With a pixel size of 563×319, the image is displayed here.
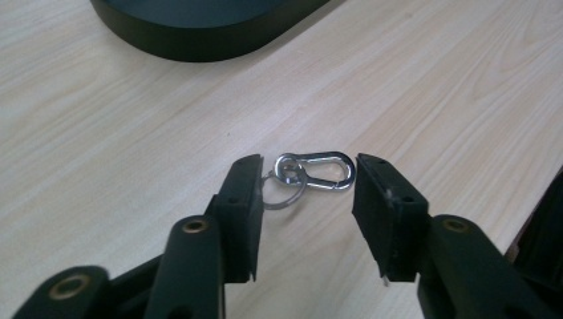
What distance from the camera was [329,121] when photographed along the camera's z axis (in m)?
0.184

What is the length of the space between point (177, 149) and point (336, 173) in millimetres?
94

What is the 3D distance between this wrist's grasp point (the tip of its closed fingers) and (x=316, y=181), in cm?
5.3

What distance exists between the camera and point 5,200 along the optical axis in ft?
0.475

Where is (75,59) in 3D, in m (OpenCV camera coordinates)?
(-0.127, -0.062, 0.176)

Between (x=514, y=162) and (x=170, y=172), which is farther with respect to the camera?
(x=514, y=162)

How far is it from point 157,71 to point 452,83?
0.204 metres

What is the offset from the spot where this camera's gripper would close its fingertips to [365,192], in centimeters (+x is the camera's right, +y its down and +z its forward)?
(1.8, 0.3, -2.0)

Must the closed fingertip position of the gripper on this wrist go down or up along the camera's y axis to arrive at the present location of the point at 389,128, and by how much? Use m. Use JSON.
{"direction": "up", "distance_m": 0.028}

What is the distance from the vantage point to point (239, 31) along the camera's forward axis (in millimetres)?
172

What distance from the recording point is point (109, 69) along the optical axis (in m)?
0.176

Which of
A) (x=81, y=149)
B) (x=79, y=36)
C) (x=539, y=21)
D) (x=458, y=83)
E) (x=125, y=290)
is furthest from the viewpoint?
(x=539, y=21)

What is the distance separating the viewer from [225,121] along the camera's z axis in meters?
0.175

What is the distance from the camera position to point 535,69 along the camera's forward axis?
0.223m

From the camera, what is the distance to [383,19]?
0.221m

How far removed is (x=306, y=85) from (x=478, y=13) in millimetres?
170

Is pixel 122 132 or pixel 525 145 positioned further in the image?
pixel 525 145

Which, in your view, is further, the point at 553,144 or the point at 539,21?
the point at 539,21

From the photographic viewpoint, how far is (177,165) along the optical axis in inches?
6.38

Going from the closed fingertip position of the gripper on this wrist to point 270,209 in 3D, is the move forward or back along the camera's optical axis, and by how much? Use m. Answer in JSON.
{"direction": "forward", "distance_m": 0.046}

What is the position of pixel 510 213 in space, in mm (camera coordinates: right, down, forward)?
(142, 33, 177)

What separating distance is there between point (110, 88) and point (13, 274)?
0.106m

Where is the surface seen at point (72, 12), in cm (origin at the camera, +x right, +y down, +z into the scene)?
(-13.7, -9.6, 18.7)

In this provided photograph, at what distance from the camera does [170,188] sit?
15.7 cm

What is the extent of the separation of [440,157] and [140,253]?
18.5cm

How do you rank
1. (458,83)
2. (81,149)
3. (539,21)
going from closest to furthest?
1. (81,149)
2. (458,83)
3. (539,21)

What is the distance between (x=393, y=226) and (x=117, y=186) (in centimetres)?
14.2
